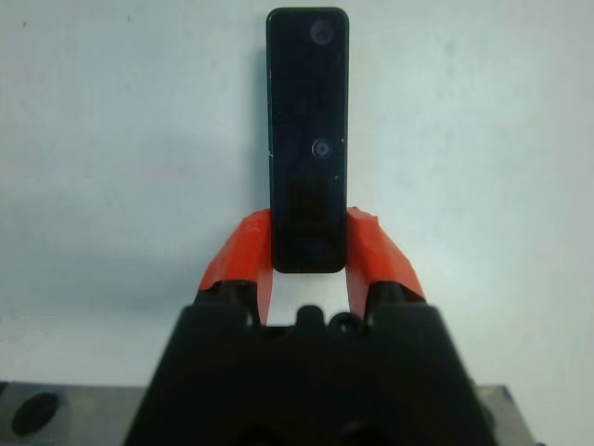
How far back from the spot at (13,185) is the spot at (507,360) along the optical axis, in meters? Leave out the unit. 0.029
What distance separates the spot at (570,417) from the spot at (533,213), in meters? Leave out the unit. 0.131
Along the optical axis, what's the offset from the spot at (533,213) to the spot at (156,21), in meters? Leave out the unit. -0.023
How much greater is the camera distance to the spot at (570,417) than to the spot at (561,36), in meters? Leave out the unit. 0.047
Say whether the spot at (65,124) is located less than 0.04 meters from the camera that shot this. no
